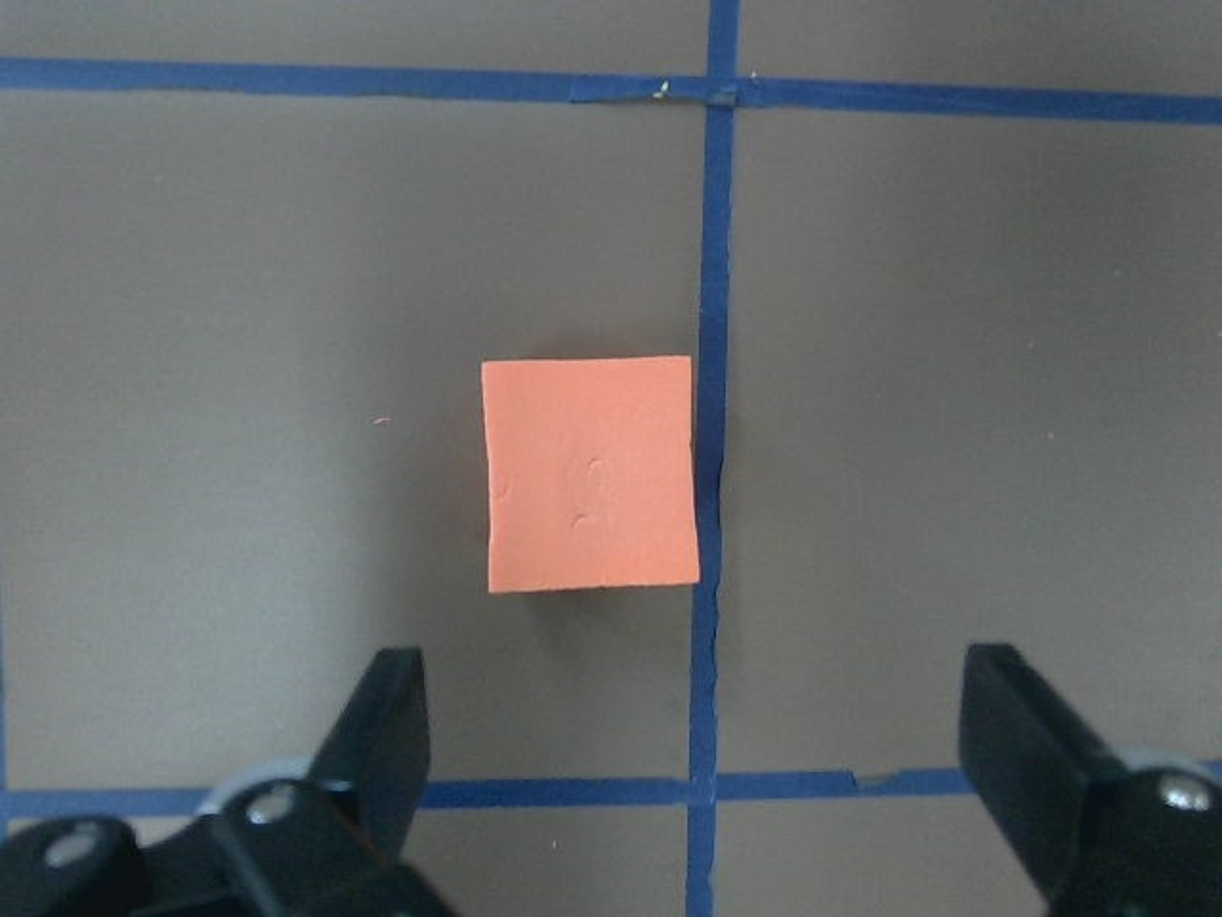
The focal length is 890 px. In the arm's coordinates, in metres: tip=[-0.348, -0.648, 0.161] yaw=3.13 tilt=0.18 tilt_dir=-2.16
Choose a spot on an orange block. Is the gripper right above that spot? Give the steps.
Orange block: at (592, 507)
Spot straight below the gripper: (645, 580)
Offset right in the image ~ -0.013 m
Offset up in the image ~ 0.021 m
Image right, in the arm's axes = (cos(yaw), sin(yaw)) = (cos(3.13), sin(3.13)) = (-1.000, 0.012)
Image up, in the arm's axes = (-sin(yaw), cos(yaw)) = (-0.012, -1.000)
Move = offset right * image right + offset up * image up = -0.013 * (-1.000, 0.012) + 0.021 * (-0.012, -1.000) = (0.013, -0.021) m
Target = tip + move = (-0.348, -0.648) + (0.013, -0.021) = (-0.335, -0.669) m
Length of the move = sqrt(0.013**2 + (-0.021)**2) = 0.025 m
Lined up (within 0.02 m)? 0.025 >= 0.02, so no
